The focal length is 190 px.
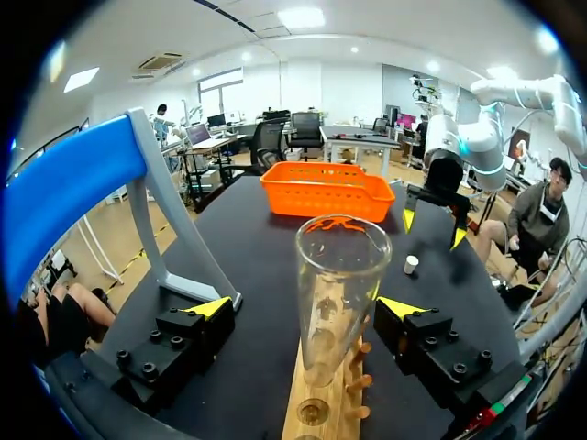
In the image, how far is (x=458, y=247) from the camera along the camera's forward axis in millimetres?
340

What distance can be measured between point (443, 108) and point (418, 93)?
33.4 centimetres

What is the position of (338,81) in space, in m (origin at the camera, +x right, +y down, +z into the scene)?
(0.905, -3.723, 3.794)

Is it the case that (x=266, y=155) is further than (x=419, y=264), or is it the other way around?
(x=266, y=155)

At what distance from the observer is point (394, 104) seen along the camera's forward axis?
391.6 centimetres

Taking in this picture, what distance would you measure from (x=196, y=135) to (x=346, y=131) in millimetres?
1629

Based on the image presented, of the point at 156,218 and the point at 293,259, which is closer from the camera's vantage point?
the point at 293,259

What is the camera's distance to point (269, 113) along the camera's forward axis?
75.24 inches

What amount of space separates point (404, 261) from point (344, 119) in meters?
5.050

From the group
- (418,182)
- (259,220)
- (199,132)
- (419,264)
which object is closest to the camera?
(419,264)

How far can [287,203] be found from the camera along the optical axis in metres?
0.426

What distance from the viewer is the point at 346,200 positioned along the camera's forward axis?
392 millimetres

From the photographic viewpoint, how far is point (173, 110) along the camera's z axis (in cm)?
379.5

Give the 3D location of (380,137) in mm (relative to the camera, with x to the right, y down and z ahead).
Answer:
(788, -930, 1720)

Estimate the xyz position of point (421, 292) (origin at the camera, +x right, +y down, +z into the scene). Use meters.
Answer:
(0.190, 0.102, 0.258)

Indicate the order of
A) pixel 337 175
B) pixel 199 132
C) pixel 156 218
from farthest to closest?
1. pixel 156 218
2. pixel 199 132
3. pixel 337 175

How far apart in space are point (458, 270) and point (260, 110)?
18.037 ft

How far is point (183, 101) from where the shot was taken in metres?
1.989

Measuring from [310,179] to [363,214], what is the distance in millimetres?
188

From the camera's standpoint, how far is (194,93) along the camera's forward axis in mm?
4406

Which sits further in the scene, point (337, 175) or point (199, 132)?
point (199, 132)

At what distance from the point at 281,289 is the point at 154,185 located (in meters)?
0.219

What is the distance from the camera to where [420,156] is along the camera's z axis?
3.694 m
